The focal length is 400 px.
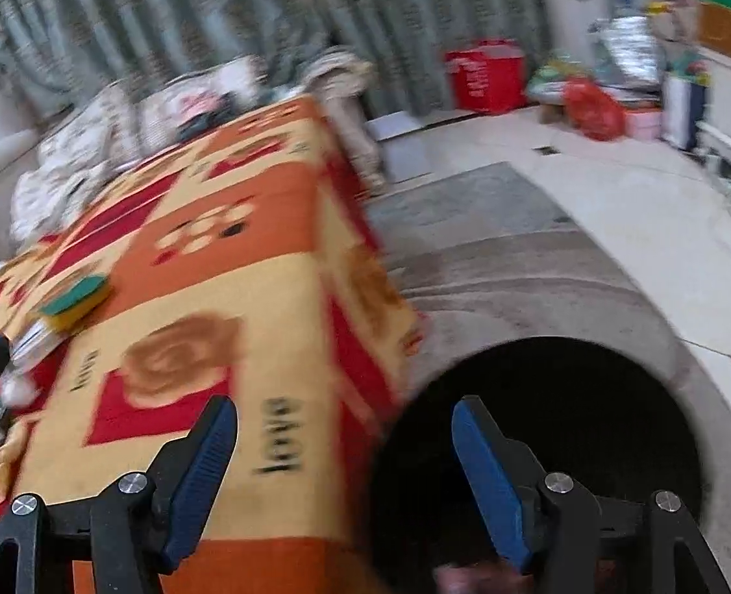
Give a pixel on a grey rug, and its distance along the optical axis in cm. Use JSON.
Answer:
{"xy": [498, 256], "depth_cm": 104.2}

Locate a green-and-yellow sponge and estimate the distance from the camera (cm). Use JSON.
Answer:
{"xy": [76, 301], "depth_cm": 40.4}

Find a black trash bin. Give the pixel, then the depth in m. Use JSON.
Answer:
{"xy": [606, 419], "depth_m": 0.230}

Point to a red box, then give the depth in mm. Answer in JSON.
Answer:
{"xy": [485, 77], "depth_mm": 1701}

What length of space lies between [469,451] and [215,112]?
1520 mm

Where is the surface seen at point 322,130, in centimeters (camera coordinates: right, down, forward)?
(-9.0, -36.4, 81.8)

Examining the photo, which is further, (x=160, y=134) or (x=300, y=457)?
(x=160, y=134)

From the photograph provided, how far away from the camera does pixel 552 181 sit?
1.247 m

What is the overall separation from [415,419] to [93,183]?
6.063ft

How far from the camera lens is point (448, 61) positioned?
6.045 feet

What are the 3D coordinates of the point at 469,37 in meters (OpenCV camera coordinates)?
(0.594, -1.420, 1.825)

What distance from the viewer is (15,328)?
50.9 centimetres

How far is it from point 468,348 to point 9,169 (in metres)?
2.273

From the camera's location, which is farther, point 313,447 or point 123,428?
point 123,428

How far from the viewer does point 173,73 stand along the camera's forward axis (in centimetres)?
158.4

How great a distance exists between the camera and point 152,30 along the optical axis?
1.451 metres

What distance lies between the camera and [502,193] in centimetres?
125.9

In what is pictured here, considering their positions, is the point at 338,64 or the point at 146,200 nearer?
the point at 146,200

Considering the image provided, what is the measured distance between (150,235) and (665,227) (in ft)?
4.224

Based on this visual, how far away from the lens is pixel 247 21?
150.8 centimetres

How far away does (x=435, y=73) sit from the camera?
1.906 metres
